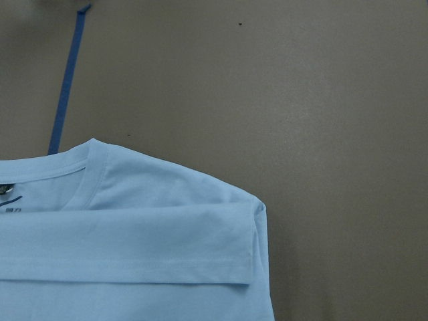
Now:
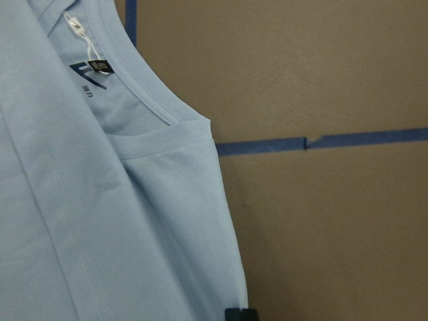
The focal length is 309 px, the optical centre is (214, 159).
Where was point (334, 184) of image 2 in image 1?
out of view
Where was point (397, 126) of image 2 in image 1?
out of view
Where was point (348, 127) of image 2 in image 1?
out of view
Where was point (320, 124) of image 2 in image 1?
out of view
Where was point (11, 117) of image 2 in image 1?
out of view
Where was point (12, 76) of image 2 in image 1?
out of view
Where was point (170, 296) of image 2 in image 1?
out of view
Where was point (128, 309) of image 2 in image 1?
out of view
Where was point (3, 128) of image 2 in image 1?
out of view
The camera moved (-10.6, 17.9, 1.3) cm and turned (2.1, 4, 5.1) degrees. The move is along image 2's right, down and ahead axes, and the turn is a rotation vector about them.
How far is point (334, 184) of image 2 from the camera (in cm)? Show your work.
Match in image 1: out of view, so can't triangulate
Depth ≈ 21.1 cm
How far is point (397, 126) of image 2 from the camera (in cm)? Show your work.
Match in image 1: out of view, so can't triangulate
Depth ≈ 22.7 cm
